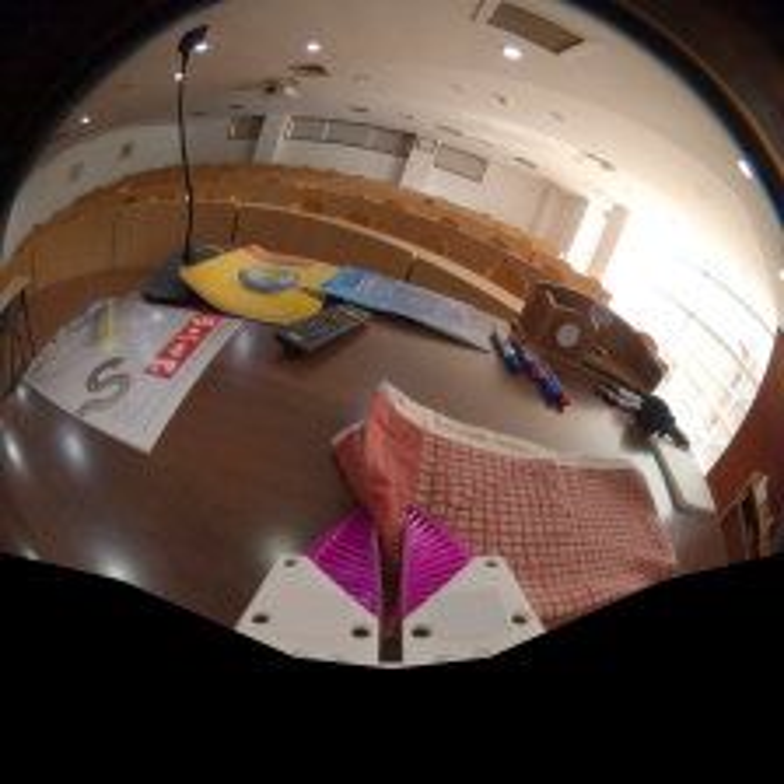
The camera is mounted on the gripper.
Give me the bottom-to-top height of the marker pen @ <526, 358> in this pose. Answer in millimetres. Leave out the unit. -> 16
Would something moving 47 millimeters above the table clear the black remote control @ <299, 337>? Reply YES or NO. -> YES.
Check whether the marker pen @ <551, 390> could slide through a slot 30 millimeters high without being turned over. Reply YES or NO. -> YES.
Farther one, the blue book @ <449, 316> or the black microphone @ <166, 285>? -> blue book
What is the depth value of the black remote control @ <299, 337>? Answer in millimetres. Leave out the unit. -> 305
